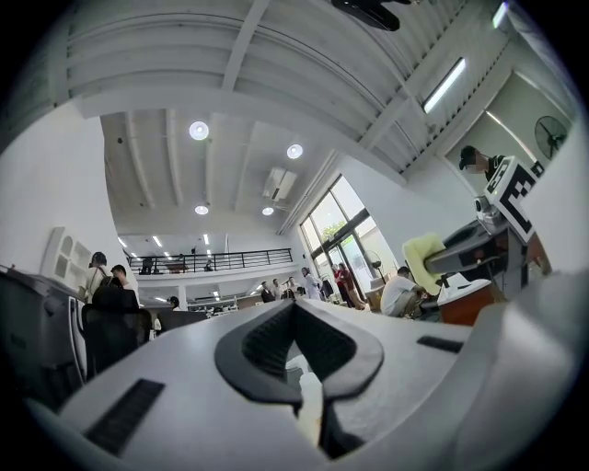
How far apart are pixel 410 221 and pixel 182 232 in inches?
302.93

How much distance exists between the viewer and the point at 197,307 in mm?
4212

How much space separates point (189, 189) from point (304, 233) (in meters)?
5.490

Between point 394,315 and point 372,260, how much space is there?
2.545 metres

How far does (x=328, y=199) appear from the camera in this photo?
5.495 m

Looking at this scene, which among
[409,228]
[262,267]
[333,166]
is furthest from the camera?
[262,267]

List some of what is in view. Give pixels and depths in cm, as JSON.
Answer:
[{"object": "balcony railing", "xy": [207, 262], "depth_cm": 513.0}]

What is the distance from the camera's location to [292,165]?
5.103 metres

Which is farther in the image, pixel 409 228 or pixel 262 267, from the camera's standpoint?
pixel 262 267

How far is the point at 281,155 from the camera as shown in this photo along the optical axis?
4.660m

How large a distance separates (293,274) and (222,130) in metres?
6.482

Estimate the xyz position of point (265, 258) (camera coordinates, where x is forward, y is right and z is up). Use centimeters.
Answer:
(637.6, -125.0, -121.3)

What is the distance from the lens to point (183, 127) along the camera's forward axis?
9.816 ft

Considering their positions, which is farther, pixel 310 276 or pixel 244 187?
pixel 244 187

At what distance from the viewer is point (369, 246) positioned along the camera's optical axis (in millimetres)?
4005

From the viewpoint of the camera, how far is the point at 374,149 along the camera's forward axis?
1967 millimetres

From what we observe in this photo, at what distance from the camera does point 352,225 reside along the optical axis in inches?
177.41

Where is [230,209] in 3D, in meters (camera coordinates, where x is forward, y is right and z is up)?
(6.325, -2.968, 1.110)
